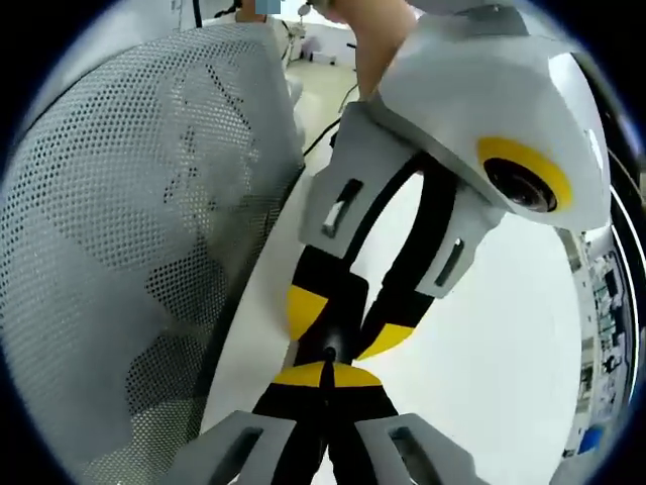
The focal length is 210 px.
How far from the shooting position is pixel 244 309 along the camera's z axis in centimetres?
15.0

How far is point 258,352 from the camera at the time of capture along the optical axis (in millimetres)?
141

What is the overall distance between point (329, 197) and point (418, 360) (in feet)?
0.546

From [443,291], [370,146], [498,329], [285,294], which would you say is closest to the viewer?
[370,146]

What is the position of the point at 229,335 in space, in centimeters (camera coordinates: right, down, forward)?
(-7.0, 5.9, 14.0)

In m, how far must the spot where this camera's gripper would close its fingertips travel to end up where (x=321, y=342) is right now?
0.015

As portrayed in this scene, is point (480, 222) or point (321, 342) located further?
point (321, 342)

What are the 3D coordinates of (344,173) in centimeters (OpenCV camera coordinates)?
(0.8, -3.3, 8.0)

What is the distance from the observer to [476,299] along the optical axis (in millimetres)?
211

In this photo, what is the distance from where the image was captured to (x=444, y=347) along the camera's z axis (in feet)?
0.579

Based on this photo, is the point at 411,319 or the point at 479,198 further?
the point at 411,319

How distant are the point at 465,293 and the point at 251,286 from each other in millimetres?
231

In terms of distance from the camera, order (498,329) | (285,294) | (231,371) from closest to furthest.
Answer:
(231,371) < (285,294) < (498,329)

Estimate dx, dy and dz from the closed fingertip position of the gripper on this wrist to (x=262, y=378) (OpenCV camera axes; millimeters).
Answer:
(-56, 34, 6)

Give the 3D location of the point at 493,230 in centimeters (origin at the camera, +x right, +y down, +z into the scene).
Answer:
(29.6, -4.5, 28.5)

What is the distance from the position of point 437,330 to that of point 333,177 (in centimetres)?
18.3

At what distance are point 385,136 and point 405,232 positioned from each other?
165mm

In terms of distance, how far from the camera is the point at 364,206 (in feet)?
0.281

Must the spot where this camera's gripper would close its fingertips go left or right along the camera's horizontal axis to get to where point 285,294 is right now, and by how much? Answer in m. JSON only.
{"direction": "left", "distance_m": 0.042}

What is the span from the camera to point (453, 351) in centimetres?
17.7

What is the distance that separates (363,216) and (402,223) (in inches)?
6.07

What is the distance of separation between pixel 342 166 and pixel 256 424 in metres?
0.098

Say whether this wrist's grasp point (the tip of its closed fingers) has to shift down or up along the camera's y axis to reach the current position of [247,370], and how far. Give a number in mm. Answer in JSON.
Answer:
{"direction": "down", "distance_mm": 28}

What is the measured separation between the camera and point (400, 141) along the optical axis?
68mm

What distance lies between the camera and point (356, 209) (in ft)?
0.285

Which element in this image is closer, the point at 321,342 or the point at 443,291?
the point at 443,291

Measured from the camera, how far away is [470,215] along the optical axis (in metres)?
0.081
